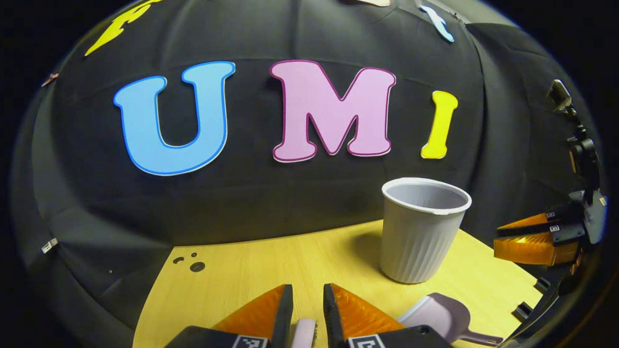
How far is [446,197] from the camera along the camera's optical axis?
43.2cm

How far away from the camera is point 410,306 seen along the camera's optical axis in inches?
11.32

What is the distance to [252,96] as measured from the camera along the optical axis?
414 millimetres

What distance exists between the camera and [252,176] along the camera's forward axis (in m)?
0.488

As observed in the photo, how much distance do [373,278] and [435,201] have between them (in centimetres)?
28.1

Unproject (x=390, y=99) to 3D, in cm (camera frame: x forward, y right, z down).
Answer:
(50.4, 22.8, -24.6)

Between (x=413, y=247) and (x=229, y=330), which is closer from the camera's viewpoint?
(x=229, y=330)

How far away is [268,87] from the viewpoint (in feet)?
1.368

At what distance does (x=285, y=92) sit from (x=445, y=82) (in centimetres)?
58.0

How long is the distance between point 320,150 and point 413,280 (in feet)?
1.398

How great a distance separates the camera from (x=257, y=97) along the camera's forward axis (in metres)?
0.419

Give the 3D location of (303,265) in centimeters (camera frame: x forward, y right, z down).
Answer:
(46.2, -1.5, 26.6)

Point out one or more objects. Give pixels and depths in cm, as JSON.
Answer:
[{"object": "black draped cloth backdrop", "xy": [254, 205], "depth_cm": 52.0}, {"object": "yellow wood-grain tabletop", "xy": [291, 261], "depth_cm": 48.0}, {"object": "ribbed matt plastic bin", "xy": [421, 233], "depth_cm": 31.4}]

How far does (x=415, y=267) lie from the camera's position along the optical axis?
33.3 centimetres

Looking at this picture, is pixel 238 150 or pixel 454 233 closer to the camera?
pixel 454 233

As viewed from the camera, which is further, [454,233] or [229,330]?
[454,233]

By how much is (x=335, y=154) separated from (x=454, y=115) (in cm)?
52.5

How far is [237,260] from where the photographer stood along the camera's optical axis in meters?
0.482
